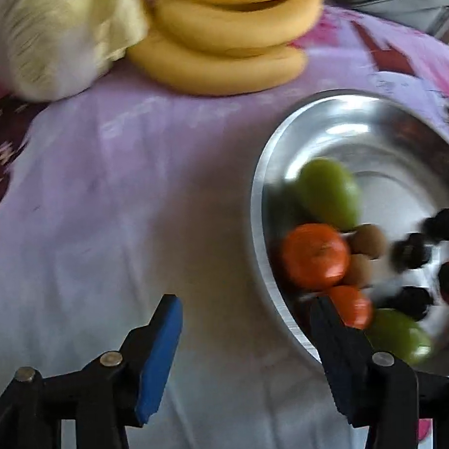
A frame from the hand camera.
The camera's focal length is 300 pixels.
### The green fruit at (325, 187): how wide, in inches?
That'd be about 2.0 inches.

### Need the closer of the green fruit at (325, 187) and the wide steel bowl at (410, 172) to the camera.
That would be the green fruit.

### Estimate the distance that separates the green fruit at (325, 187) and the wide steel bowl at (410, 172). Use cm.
I'd say 12.1 centimeters.

